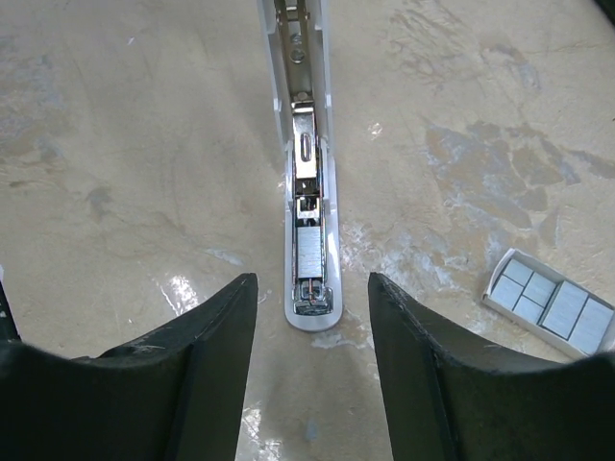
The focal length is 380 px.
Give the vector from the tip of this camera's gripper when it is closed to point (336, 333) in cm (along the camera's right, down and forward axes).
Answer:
(1.3, 3.3, 4.6)

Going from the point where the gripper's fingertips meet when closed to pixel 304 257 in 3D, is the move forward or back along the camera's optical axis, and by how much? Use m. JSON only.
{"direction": "forward", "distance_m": 0.039}

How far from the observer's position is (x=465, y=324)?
192 mm

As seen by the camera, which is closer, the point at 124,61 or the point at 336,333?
the point at 336,333

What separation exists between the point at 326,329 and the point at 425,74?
180 mm

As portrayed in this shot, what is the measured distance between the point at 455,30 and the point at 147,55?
22.3 centimetres

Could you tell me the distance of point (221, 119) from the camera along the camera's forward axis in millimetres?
250

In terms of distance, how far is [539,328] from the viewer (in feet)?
0.58

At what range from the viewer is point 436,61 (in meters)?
0.25

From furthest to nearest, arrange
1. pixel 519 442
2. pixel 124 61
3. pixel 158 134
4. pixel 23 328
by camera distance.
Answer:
pixel 124 61
pixel 158 134
pixel 23 328
pixel 519 442

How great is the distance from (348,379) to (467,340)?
0.386 ft

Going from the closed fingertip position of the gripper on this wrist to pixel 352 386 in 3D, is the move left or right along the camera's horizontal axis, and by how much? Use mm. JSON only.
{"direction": "right", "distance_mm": 20}

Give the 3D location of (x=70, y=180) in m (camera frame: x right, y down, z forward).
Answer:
(-0.158, -0.036, 0.241)

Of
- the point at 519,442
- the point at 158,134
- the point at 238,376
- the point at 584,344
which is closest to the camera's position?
the point at 519,442

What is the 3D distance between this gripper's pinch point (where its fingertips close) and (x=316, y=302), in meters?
0.04

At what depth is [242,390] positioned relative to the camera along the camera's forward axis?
12.0cm

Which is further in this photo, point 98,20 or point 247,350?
point 98,20

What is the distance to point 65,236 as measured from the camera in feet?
0.74

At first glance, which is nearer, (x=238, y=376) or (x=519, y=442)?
(x=519, y=442)

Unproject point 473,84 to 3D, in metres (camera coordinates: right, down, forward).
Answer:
(0.104, -0.100, 0.246)

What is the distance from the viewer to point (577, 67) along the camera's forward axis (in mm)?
245

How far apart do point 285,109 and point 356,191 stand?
64 millimetres

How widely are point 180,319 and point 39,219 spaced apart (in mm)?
196

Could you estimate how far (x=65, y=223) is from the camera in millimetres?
230

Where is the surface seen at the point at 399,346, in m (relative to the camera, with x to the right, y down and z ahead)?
(0.021, 0.028, 0.095)

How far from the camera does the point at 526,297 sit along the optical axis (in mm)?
189

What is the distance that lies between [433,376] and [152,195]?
8.33 inches
